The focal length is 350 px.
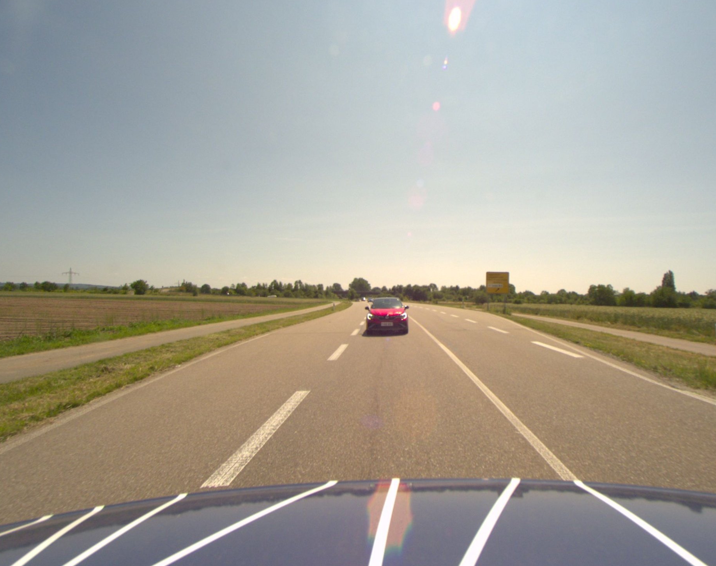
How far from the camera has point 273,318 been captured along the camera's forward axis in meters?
30.7

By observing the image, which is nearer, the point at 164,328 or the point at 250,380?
the point at 250,380

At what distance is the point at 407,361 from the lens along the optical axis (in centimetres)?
904

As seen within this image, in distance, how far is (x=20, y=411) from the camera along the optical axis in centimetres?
643

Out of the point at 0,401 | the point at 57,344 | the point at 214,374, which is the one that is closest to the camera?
the point at 0,401

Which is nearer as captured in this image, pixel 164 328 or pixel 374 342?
pixel 374 342

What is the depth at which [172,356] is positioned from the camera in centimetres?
1178

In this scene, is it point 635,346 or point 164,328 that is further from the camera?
point 164,328

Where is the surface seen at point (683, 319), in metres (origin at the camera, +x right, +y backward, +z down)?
(18.57, -18.15, 2.02)

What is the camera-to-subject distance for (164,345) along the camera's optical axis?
14140 mm

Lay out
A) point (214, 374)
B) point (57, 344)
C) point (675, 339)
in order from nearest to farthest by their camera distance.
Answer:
point (214, 374), point (57, 344), point (675, 339)

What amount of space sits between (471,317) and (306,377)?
1935cm

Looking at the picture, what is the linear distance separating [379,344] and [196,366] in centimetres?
586

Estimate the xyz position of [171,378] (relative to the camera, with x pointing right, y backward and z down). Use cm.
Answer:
(-410, -836, 216)

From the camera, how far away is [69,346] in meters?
13.3

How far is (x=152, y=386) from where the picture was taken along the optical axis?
766 cm

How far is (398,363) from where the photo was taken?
8804 mm

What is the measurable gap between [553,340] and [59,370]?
14.4 meters

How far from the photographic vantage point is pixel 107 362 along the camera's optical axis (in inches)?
411

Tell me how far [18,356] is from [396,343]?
1116 cm

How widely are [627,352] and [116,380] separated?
46.1 ft

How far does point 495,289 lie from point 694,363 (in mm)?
28008

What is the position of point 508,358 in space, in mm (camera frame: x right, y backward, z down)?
(4010, -8844, 1983)
